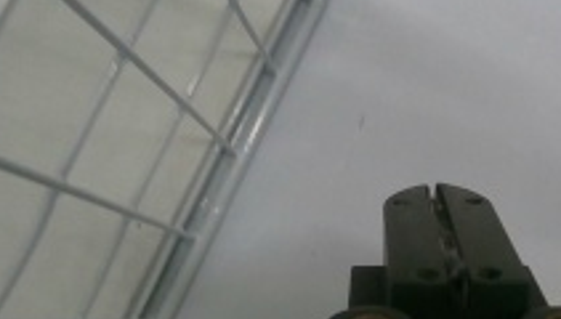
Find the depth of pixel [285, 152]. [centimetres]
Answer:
16.7 centimetres.
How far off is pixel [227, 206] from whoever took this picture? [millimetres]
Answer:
166 millimetres.
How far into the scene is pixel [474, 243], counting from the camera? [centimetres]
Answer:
8.4 centimetres.
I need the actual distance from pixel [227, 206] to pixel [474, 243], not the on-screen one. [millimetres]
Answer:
92 millimetres.
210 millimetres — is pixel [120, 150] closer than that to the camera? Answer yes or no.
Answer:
Yes.
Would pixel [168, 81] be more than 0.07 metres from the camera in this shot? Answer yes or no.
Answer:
Yes.
